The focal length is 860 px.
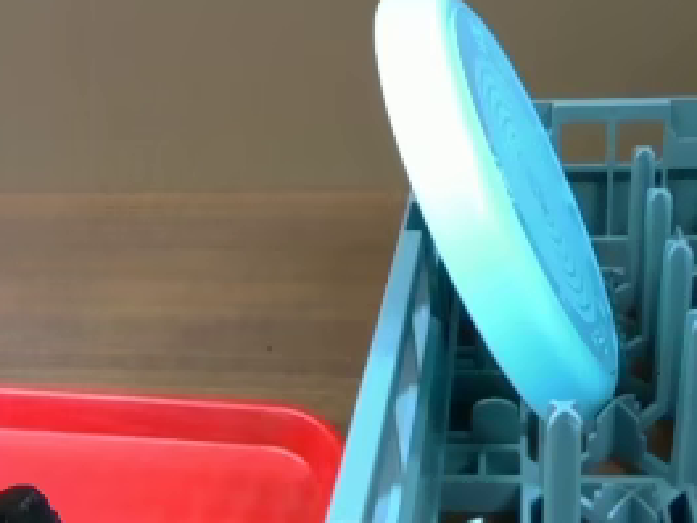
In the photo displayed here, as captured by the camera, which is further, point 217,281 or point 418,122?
point 217,281

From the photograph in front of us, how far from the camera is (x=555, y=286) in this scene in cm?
27.6

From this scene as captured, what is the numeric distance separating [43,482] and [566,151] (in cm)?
31.8

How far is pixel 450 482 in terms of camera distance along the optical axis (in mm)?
345

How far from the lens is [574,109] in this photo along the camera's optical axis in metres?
0.471

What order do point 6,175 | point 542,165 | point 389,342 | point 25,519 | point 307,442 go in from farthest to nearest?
point 6,175, point 307,442, point 542,165, point 389,342, point 25,519

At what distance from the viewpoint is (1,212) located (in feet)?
2.192

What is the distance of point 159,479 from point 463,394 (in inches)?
5.39

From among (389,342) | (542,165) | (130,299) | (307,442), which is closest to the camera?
(389,342)

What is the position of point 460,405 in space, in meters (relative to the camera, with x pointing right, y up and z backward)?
(0.052, -0.065, -0.389)

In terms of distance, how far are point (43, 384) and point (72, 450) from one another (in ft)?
0.221

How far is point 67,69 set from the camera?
25.51 inches

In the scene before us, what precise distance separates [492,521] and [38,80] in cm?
48.6

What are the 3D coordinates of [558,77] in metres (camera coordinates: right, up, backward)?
(0.145, 0.126, -0.571)

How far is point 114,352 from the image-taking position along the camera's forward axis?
0.485 meters

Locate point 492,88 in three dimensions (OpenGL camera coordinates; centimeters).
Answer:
(5.4, 6.4, -30.9)

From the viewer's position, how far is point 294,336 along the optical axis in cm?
47.9

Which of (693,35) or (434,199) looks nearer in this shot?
(434,199)

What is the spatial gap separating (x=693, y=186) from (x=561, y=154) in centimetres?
8.1

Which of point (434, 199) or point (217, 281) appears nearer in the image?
point (434, 199)

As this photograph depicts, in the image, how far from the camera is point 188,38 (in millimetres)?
616

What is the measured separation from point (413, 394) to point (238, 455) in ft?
0.393

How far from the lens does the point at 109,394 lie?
1.487ft
